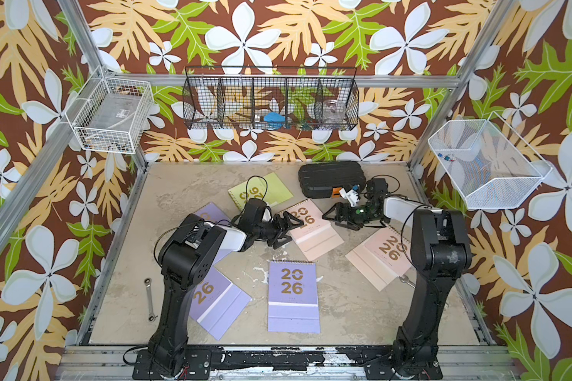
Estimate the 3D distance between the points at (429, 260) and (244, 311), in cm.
52.9
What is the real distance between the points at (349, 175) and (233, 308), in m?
0.662
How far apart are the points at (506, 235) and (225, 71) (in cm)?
97.0
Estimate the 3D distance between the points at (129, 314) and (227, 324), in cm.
29.7
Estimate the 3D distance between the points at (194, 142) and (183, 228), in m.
0.667
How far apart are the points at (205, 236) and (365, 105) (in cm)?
78.1
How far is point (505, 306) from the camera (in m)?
0.790
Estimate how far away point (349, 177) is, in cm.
111.1
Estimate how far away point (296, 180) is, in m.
1.170
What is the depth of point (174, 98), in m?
1.026
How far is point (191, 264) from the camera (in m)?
0.552
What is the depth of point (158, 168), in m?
1.250
